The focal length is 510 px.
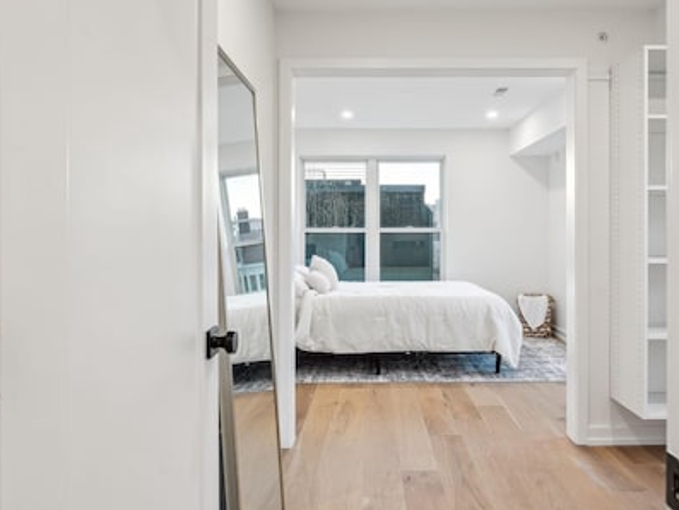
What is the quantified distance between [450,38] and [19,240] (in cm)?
303

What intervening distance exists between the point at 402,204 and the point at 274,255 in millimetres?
4263

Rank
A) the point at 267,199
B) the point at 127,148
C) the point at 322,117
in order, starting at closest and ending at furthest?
the point at 127,148
the point at 267,199
the point at 322,117

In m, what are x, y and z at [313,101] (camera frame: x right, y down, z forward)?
(-0.28, -1.62, 5.36)

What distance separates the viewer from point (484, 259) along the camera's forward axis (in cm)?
686

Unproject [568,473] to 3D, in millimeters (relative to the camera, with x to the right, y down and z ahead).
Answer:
(1188, 1129, 2724)

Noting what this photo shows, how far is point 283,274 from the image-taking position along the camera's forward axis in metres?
3.06

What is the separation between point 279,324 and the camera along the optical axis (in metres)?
2.99

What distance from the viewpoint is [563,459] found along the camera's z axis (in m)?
2.88

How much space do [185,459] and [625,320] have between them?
106 inches

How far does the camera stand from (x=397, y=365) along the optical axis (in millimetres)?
4760

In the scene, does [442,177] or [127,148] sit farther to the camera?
[442,177]

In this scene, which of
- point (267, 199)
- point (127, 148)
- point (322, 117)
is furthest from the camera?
point (322, 117)

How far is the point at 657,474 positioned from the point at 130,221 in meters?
2.97

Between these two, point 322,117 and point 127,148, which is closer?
point 127,148

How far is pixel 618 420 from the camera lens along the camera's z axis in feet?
10.2

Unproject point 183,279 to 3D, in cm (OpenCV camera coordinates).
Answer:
(-34, 5, 111)

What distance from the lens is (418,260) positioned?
277 inches

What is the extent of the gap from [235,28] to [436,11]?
1.49 meters

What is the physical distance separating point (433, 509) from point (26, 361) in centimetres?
215

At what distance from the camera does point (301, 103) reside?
5.41 meters

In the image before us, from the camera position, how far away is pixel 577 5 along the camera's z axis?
3026mm

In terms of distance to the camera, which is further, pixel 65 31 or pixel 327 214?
pixel 327 214
